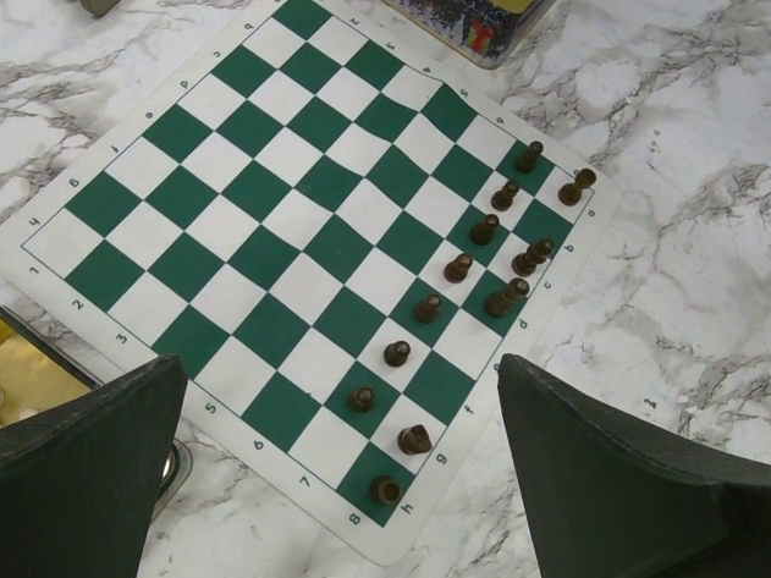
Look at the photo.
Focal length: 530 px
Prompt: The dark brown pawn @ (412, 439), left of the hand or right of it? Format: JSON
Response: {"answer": "right"}

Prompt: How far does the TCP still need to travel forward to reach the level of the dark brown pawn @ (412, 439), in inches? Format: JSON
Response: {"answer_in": 2.2}

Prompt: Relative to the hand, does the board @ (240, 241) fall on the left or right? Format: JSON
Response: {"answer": "left"}

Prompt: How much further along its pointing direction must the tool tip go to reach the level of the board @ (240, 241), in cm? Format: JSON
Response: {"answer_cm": 18.5}

